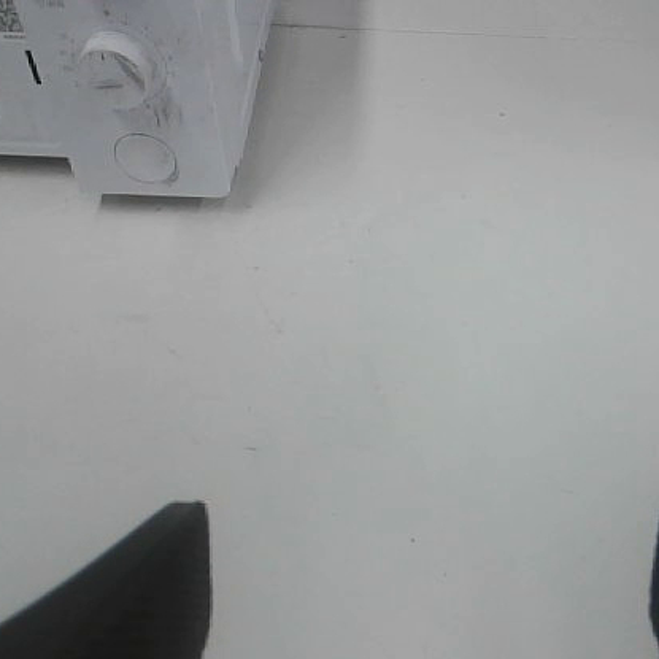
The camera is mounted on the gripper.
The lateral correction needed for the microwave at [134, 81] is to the left.
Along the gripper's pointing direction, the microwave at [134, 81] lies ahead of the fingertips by 35 cm.
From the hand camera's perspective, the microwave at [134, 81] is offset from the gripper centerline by 5 cm up.
